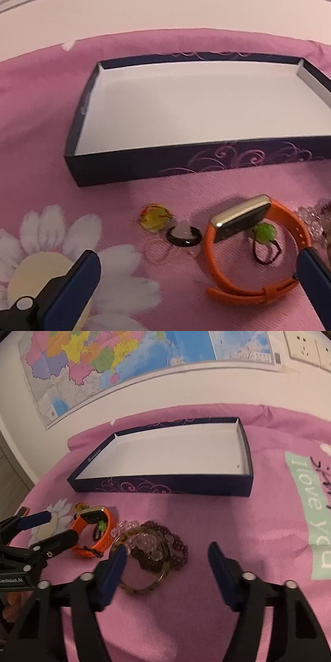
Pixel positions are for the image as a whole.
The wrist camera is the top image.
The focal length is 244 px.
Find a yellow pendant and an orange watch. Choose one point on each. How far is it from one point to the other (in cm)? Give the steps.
Yellow pendant: pixel (154, 218), depth ≈ 15.2 cm
Orange watch: pixel (237, 222), depth ≈ 14.2 cm
Difference in the image plane ≈ 5.1 cm
Depth difference = 15.2 - 14.2 = 1.0 cm
Total distance = sqrt(difference in the image plane^2 + depth difference^2) = sqrt(5.1^2 + 1.0^2) = 5.2 cm
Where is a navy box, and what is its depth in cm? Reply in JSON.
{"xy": [223, 161], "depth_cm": 18.4}
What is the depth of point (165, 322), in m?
0.117
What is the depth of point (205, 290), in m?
0.131
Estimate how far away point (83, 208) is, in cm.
16.2
